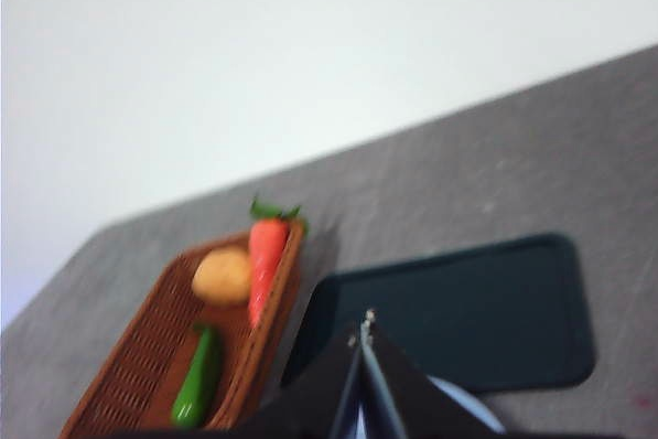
<question>How far apart sideways are the gripper tips and the dark tray seen at (475, 312), and in what direction? Give it in meters.</question>
<answer>0.097 m right</answer>
<question>I need the approach-axis distance from the fingertips to the dark tray seen at (475, 312). Give it in meters.</question>
<answer>roughly 0.253 m</answer>
